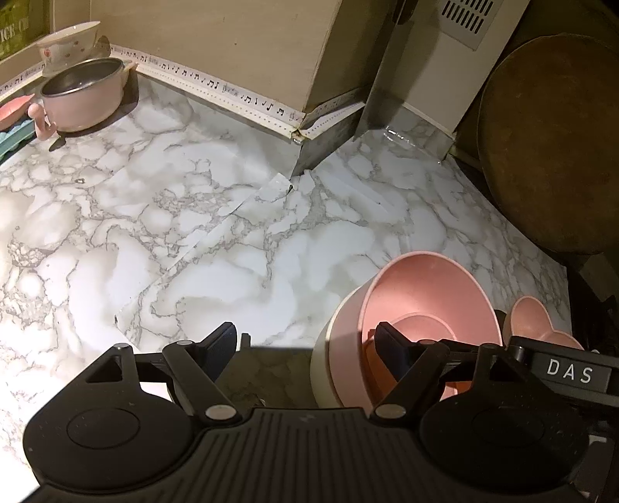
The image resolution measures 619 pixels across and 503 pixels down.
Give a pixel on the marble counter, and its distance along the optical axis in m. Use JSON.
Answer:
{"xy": [194, 217], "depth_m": 0.252}

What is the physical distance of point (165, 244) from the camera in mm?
230

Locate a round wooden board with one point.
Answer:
[553,147]

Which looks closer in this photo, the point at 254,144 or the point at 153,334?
the point at 153,334

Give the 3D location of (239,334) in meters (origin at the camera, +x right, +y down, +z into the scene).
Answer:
(-0.049, 0.057, 0.207)

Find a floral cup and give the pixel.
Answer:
(70, 43)

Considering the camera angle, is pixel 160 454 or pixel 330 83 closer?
pixel 160 454

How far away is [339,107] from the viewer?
1.061 feet

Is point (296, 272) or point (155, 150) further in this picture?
point (155, 150)

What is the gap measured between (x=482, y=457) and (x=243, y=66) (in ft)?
1.093

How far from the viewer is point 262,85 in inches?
10.09

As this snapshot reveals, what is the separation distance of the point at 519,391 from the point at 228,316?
19.4 cm

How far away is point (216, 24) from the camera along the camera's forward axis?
0.222 meters

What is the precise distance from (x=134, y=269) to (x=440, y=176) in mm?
434

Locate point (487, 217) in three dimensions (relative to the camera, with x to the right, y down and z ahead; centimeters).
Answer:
(28.9, -6.5, 39.6)

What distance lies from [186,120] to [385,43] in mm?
274

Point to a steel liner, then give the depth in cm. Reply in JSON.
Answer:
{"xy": [81, 101], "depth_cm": 23.2}

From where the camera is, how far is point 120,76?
265 millimetres

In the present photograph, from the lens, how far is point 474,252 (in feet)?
1.103

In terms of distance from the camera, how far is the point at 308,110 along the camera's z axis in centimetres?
26.3

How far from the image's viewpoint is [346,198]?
0.318 meters
